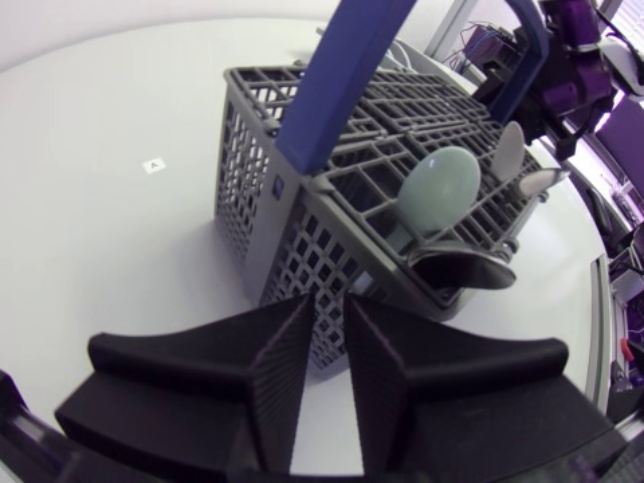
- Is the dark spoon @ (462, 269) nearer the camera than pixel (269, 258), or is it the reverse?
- The dark spoon @ (462, 269).
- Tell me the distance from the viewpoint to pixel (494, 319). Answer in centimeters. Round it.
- 26 cm.
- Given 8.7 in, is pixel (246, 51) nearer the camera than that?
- Nope.
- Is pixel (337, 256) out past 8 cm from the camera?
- Yep.
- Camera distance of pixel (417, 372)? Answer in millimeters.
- 42 mm.
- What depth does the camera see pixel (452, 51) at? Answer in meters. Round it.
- 1.27 m.
